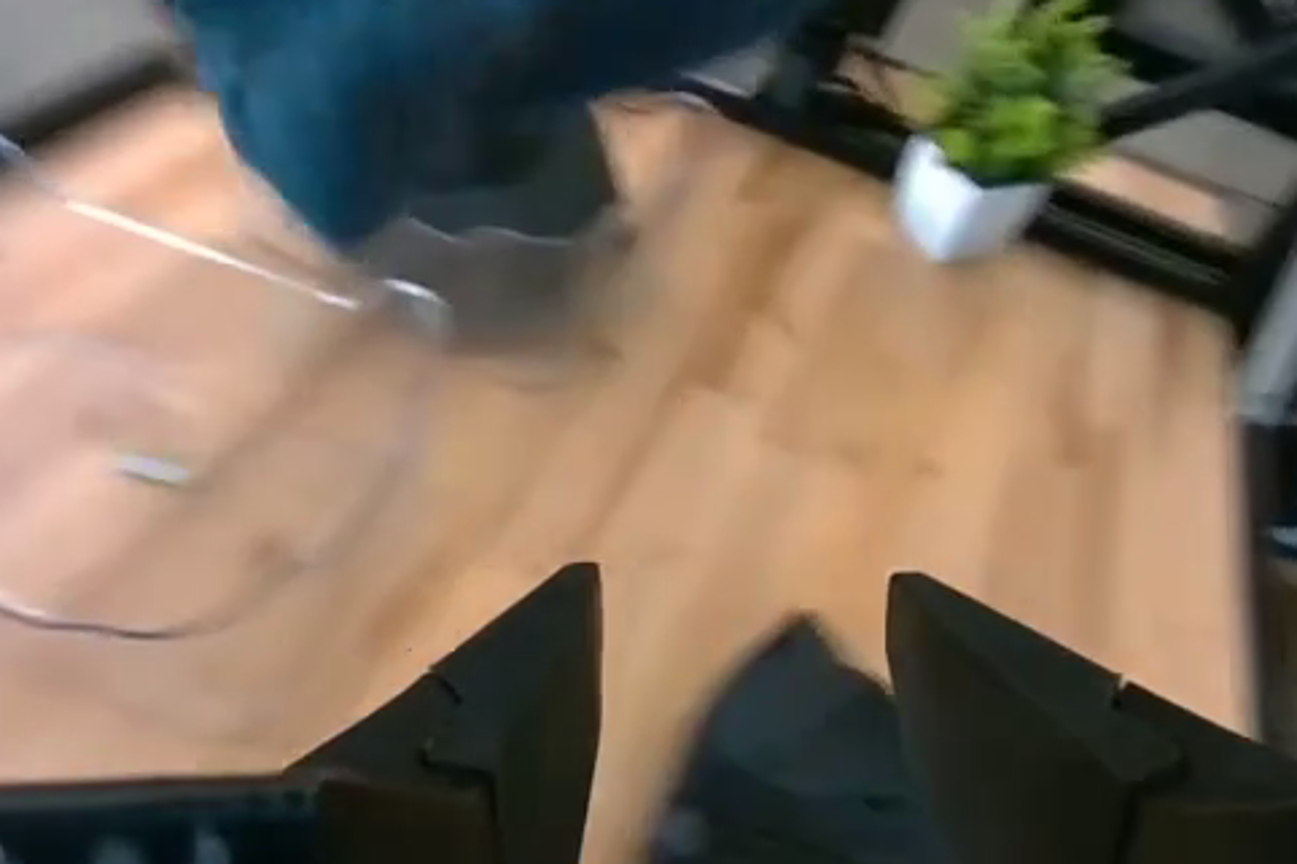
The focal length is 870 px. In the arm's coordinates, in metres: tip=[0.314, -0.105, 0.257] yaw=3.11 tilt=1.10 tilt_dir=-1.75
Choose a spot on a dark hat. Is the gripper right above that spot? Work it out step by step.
Dark hat: pixel (784, 741)
Spot straight below the gripper: below the image
Error right in the image ≈ 0.091 m
Error up in the image ≈ 0.083 m
Image right, in the arm's axes = (cos(yaw), sin(yaw)) = (cos(3.11), sin(3.11)) = (-1.000, 0.032)
Image up, in the arm's axes = (-sin(yaw), cos(yaw)) = (-0.032, -1.000)
Move = error right × image right + error up × image up = 0.091 × (-1.000, 0.032) + 0.083 × (-0.032, -1.000) = (-0.094, -0.080) m
Target = tip + move = (0.314, -0.105) + (-0.094, -0.080) = (0.220, -0.185) m
Length of the move = √((-0.094)² + (-0.080)²) = 0.123 m
Lined up (within 0.02 m)? 0.123 ≥ 0.02, so no
